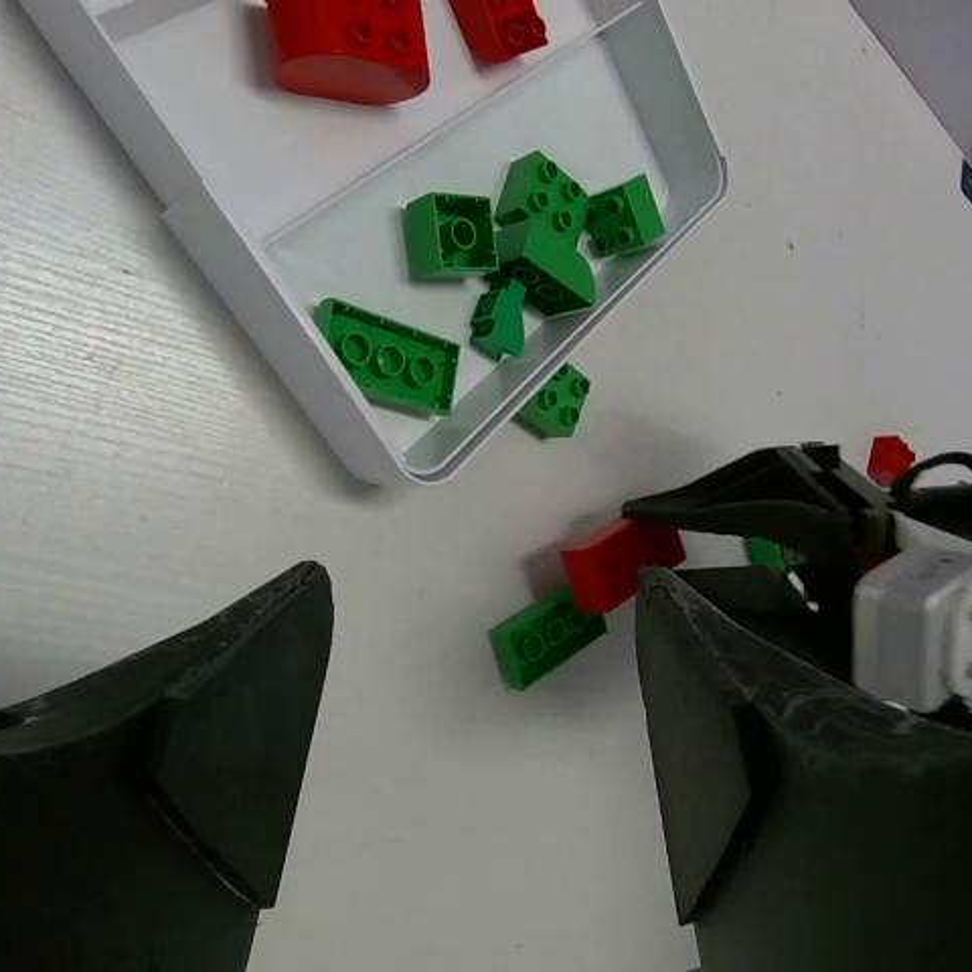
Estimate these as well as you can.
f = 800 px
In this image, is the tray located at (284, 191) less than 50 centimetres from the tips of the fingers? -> yes
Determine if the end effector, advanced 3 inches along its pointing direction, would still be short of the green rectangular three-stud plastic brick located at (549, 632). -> yes
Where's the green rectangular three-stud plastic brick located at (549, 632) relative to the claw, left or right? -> right
